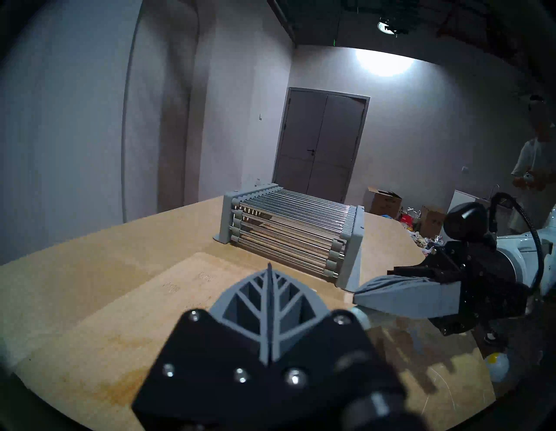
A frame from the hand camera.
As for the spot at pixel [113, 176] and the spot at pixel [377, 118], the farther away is the spot at pixel [377, 118].
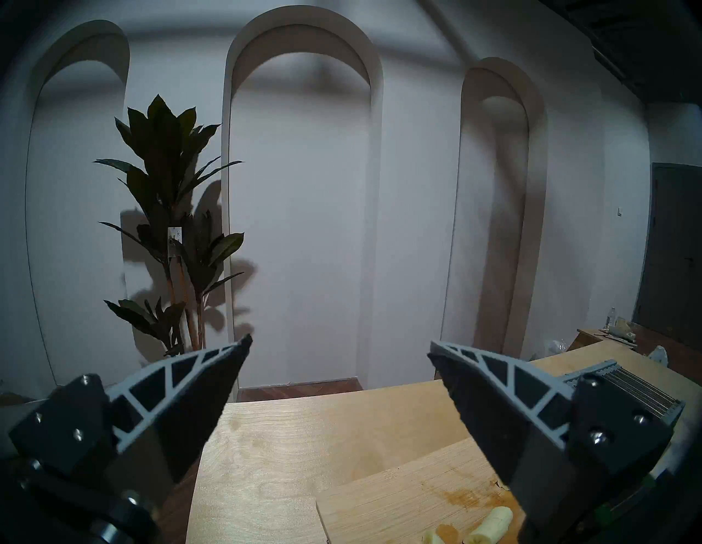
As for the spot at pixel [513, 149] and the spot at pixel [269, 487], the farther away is the spot at pixel [513, 149].
